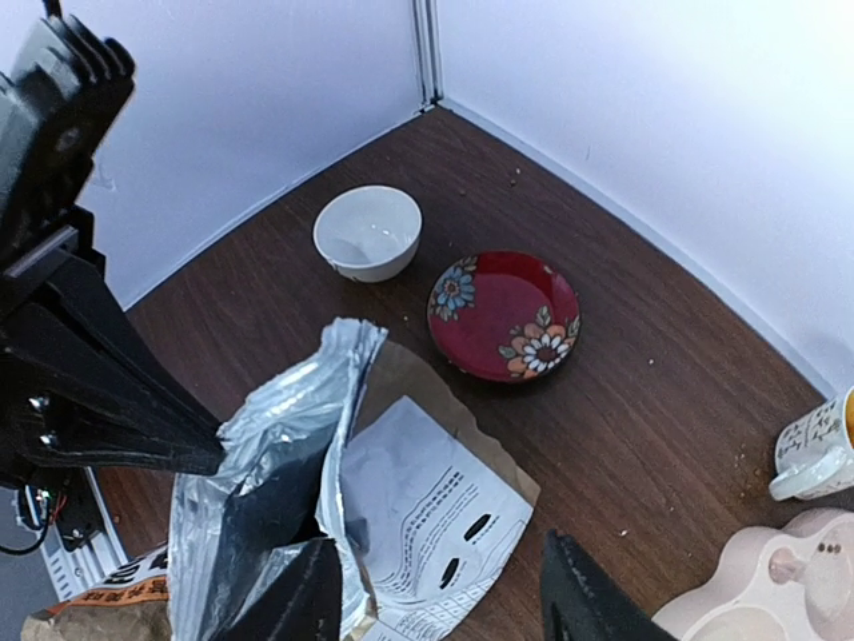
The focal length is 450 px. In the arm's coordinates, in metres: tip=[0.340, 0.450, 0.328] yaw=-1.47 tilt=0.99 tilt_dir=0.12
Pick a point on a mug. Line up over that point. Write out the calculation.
Mug: at (814, 454)
Where the gripper would land: (458, 573)
Gap right in the image: about 0.327 m
Gap up in the image: about 0.047 m
Image right, in the arm's axes = (cos(yaw), sin(yaw)) = (cos(-1.47), sin(-1.47)) = (0.101, -0.995)
Image up, in the arm's axes = (-sin(yaw), cos(yaw)) = (0.995, 0.101)
Move = gap right * image right + gap up * image up = 0.327 * (0.101, -0.995) + 0.047 * (0.995, 0.101) = (0.080, -0.321) m
Target = tip + move = (0.340, 0.450) + (0.080, -0.321) = (0.420, 0.129) m
Distance to move = sqrt(0.080^2 + (-0.321)^2) = 0.331 m
Lined up before moving (within 0.02 m)? 0.331 >= 0.02, so no
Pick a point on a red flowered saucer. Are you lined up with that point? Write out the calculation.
Red flowered saucer: at (502, 314)
Where the gripper would land: (458, 573)
Gap right in the image: about 0.056 m
Gap up in the image: about 0.254 m
Image right, in the arm's axes = (cos(yaw), sin(yaw)) = (cos(-1.47), sin(-1.47)) = (0.101, -0.995)
Image up, in the arm's axes = (-sin(yaw), cos(yaw)) = (0.995, 0.101)
Move = gap right * image right + gap up * image up = 0.056 * (0.101, -0.995) + 0.254 * (0.995, 0.101) = (0.258, -0.030) m
Target = tip + move = (0.340, 0.450) + (0.258, -0.030) = (0.598, 0.420) m
Distance to move = sqrt(0.258^2 + (-0.030)^2) = 0.260 m
Lined up (within 0.02 m)? 0.260 >= 0.02, so no
